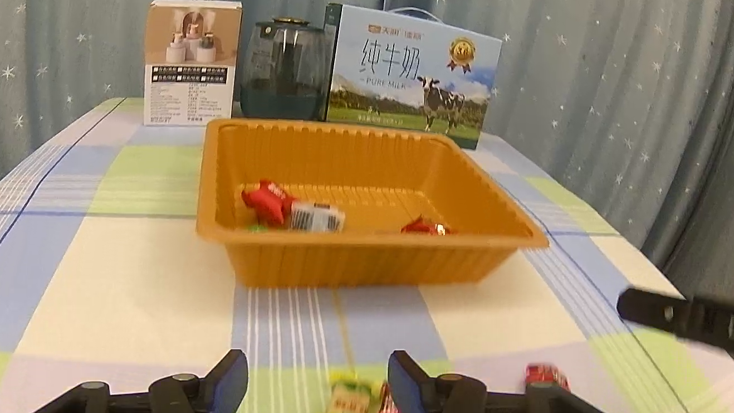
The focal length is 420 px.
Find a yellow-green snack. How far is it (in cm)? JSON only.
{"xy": [347, 404], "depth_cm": 22.1}
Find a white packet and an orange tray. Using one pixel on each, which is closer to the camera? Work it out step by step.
White packet: at (317, 217), depth ≈ 35.7 cm
Orange tray: at (475, 262), depth ≈ 32.0 cm
Depths: 32.0 < 35.7
Closer to the camera: orange tray
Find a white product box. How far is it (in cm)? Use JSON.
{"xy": [191, 67], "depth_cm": 53.1}
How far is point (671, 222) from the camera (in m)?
1.05
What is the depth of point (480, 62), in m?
0.59
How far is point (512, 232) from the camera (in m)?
0.34
